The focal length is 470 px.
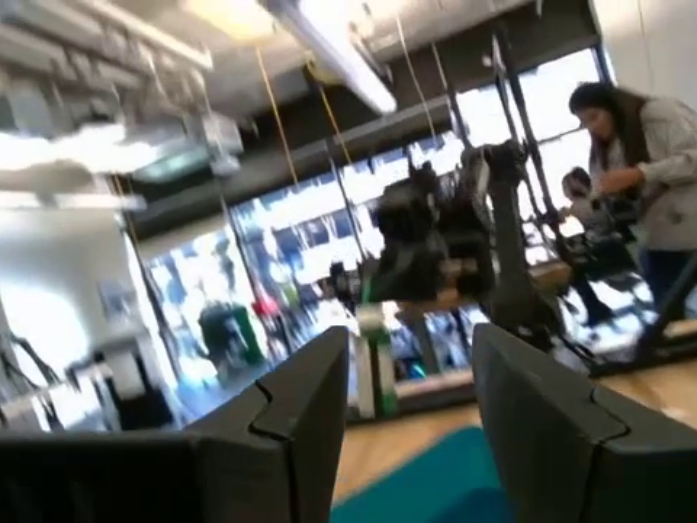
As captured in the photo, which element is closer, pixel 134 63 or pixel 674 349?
pixel 674 349

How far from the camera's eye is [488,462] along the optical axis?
492 mm

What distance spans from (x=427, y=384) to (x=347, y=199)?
3.748 metres

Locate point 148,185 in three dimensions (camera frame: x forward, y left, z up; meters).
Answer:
(4.812, 2.000, 0.765)

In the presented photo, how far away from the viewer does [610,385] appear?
643 millimetres

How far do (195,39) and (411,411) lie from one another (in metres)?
3.807

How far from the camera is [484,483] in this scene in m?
0.498

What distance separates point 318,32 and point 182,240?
247.1 centimetres

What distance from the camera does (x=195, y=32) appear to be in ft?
11.951

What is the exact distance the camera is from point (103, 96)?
3.950 m

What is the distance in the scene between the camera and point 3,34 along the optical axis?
3.097 metres

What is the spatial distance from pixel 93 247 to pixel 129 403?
59.62 inches

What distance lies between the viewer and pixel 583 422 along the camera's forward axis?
0.061m

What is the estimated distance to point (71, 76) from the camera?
365.9cm

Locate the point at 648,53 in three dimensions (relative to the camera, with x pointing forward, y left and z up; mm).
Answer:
(3249, -2144, 1491)

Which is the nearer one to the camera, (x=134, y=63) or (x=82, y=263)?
(x=134, y=63)

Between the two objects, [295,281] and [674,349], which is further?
[295,281]

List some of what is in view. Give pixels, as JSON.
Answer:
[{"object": "person", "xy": [651, 180]}]
